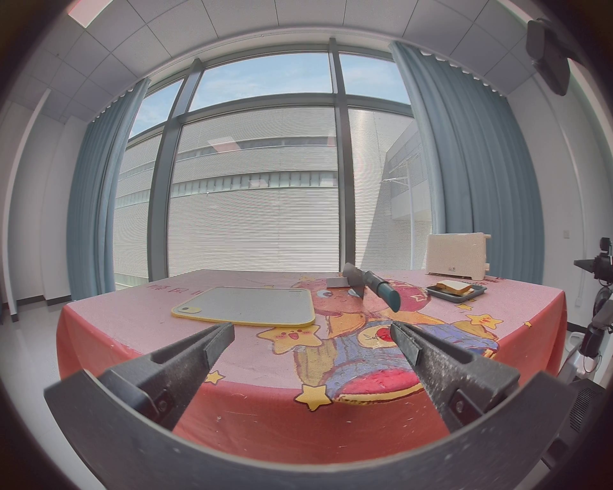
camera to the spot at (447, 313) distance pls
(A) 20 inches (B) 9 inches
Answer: (B) 9 inches
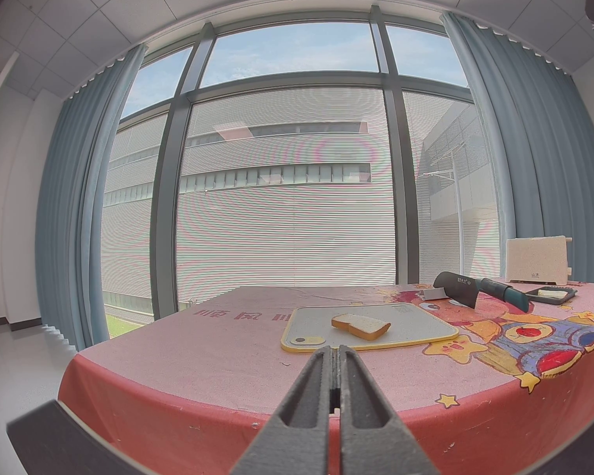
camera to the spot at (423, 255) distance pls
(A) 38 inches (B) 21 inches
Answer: (A) 38 inches
